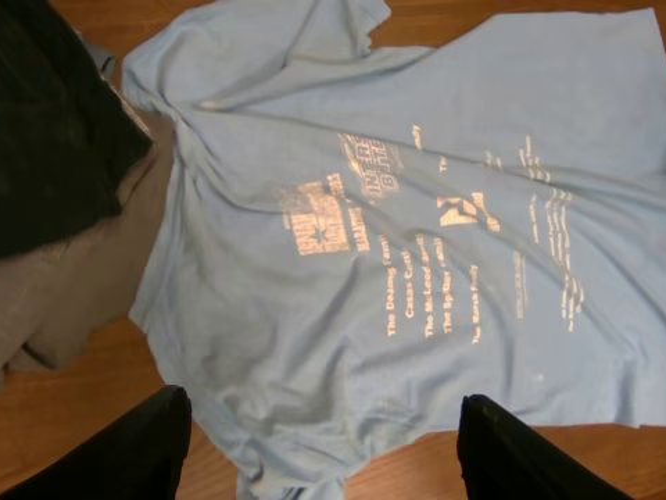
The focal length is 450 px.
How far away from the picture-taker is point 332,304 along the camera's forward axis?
0.438 metres

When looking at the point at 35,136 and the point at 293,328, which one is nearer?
the point at 35,136

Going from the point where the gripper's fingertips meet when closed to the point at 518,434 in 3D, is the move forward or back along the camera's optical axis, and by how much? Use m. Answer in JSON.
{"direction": "back", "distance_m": 0.022}

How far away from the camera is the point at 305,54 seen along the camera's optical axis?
43.5 centimetres

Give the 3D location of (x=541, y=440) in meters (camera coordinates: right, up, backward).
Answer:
(0.033, -0.030, -0.071)

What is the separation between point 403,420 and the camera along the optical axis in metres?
0.451

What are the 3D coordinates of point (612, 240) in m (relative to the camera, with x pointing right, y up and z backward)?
(0.311, 0.010, -0.502)

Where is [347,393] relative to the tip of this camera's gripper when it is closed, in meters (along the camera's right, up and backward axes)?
(0.016, -0.106, -0.345)

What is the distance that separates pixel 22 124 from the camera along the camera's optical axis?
262mm

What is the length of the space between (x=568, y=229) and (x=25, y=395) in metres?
0.553

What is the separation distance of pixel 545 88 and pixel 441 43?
0.126 m

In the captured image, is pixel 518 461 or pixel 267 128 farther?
pixel 267 128

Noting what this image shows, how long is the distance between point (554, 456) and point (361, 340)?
382mm

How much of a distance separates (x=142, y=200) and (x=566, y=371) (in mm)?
461

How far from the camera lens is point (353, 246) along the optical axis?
44.2 centimetres

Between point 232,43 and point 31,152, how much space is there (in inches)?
8.82

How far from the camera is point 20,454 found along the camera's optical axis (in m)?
0.381

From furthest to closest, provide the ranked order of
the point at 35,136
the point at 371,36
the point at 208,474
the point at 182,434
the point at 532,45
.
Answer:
1. the point at 532,45
2. the point at 371,36
3. the point at 208,474
4. the point at 35,136
5. the point at 182,434

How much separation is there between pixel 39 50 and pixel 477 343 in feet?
1.444

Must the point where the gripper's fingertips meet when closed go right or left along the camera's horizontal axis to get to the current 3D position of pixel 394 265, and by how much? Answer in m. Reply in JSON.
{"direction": "right", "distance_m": 0.063}

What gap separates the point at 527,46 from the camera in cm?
48.4

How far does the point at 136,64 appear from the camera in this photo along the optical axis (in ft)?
1.324

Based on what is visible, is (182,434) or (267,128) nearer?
(182,434)

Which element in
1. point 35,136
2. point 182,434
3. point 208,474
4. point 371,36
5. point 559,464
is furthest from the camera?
point 371,36

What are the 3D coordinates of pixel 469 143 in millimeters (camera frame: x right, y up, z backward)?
(142, 110, -469)

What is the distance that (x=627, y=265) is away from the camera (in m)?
0.504

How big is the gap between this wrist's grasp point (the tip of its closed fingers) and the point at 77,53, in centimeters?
30.1
